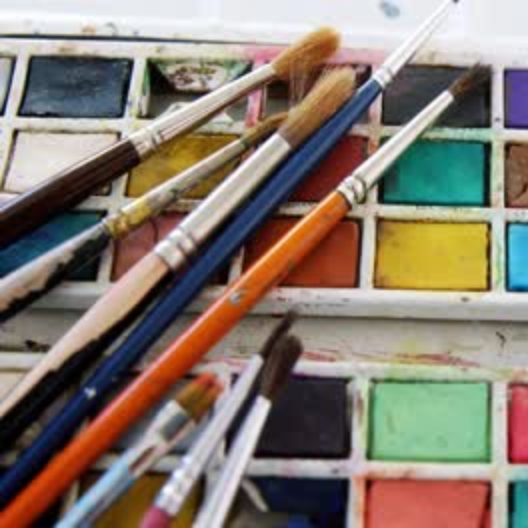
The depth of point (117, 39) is 294mm.
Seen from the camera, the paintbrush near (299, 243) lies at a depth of 268mm.
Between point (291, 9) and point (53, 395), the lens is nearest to point (53, 395).
